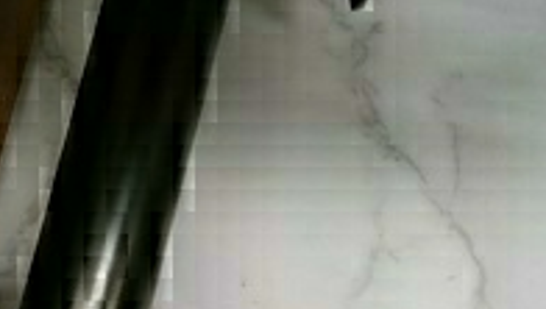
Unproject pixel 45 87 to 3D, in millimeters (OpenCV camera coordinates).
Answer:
(-59, -17, 220)

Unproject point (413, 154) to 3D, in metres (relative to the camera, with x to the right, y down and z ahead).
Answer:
(0.035, 0.000, 0.223)

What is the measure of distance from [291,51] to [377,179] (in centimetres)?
4.0

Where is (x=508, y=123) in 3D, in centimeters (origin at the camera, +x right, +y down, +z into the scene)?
(5.9, -0.8, 22.5)

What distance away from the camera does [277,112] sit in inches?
8.77

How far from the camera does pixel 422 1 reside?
8.95 inches

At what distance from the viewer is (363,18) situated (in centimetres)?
22.6

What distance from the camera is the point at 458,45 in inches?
8.91

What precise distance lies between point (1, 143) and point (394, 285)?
10.6 cm

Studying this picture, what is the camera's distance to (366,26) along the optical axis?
8.89 inches

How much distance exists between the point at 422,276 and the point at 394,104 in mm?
44

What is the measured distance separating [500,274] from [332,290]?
41 mm

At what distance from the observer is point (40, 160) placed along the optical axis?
0.714 ft

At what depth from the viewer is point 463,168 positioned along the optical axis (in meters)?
0.223

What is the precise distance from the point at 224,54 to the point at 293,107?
0.075 feet

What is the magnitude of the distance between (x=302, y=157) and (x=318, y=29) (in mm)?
34

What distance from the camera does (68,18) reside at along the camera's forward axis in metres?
0.222

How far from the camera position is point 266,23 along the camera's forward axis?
0.738 ft
